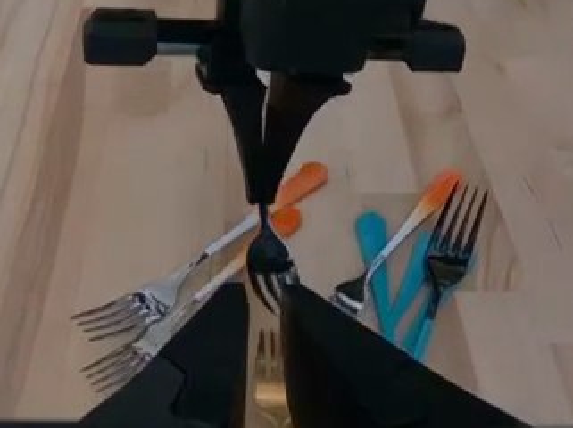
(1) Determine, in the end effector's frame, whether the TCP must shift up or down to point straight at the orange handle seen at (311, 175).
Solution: Down.
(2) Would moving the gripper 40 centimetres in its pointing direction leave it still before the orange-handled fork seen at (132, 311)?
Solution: Nope.
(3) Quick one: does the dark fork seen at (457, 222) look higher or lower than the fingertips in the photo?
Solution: Higher.
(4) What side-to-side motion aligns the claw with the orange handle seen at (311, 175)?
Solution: Right by 5.5 centimetres.
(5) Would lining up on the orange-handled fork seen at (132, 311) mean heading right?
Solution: Nope.
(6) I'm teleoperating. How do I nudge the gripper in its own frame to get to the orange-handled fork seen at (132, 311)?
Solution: Left by 6.3 centimetres, down by 11.9 centimetres and forward by 21.5 centimetres.
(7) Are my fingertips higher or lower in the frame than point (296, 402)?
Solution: Higher.
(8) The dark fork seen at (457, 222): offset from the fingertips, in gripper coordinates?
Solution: Right by 14.7 centimetres, down by 7.8 centimetres and forward by 26.1 centimetres.
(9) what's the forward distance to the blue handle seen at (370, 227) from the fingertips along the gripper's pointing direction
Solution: Approximately 25.8 centimetres.
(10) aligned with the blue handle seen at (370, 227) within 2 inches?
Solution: Nope.
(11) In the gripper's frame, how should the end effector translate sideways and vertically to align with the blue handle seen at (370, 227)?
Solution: Right by 8.9 centimetres and down by 8.1 centimetres.
